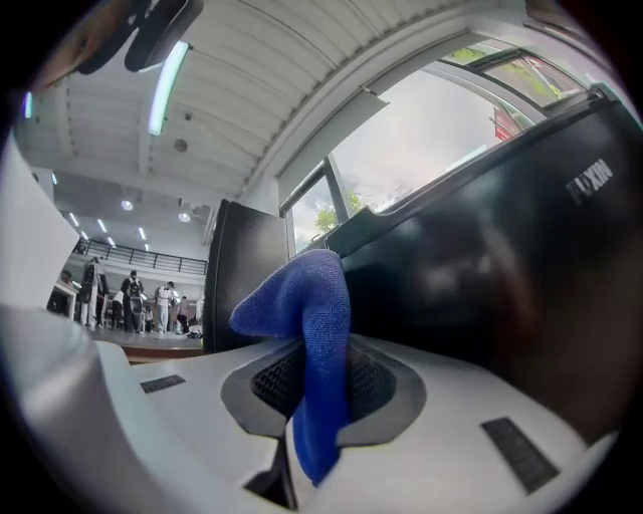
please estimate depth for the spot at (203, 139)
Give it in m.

1.553 m or so.

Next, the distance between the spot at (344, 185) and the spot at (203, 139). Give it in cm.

The distance is about 230.9 cm.

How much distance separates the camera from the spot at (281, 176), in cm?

215.2 cm.

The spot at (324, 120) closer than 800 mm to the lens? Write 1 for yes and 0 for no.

0

